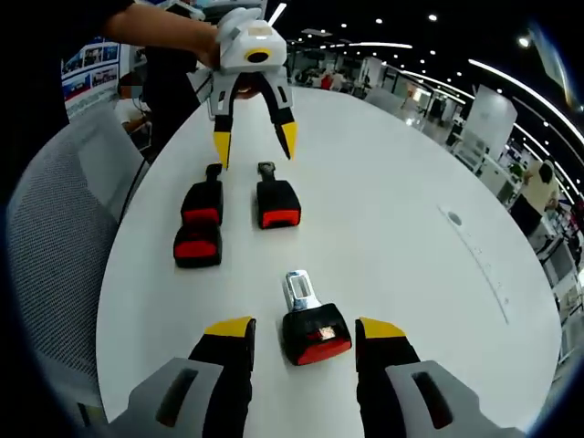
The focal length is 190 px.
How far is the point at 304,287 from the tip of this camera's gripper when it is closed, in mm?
48

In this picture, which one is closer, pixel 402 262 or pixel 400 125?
pixel 402 262

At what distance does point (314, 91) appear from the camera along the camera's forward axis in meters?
1.16

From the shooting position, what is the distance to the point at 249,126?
48.2cm

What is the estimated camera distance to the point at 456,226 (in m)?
0.30

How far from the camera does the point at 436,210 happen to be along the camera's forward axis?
32.7 centimetres

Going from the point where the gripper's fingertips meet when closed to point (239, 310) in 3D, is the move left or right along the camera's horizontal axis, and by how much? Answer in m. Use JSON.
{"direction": "left", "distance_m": 0.059}

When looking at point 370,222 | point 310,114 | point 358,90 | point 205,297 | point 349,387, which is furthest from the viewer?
point 358,90

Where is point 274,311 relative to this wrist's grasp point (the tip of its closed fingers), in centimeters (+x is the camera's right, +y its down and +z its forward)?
(-2.6, 1.9, 4.3)

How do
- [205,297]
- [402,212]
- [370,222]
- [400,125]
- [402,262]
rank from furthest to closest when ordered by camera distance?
[400,125], [402,212], [370,222], [402,262], [205,297]

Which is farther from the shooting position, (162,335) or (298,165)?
(298,165)

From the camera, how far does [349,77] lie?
14.902 feet

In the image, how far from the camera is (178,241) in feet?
0.56

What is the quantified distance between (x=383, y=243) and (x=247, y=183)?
8.72 inches

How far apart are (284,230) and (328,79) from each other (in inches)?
227.14

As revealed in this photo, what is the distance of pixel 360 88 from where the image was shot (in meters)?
4.06

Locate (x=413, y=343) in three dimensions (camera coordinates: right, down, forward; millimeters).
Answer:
(124, 127, 152)

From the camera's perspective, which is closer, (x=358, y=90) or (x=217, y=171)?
(x=217, y=171)

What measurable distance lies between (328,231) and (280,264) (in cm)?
7.9

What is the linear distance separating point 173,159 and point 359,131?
55.1 centimetres

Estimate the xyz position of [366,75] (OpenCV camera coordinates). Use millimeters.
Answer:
(2101, -4630, 4339)

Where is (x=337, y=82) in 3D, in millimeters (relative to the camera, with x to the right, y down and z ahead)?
(1070, -3921, 4159)

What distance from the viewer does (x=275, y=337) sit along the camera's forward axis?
0.498ft

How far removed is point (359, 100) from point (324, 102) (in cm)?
55.4

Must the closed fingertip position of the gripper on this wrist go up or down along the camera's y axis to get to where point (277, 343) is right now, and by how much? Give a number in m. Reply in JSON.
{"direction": "down", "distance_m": 0.043}

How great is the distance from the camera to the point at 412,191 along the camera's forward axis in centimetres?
35.7

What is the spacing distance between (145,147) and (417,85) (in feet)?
21.33
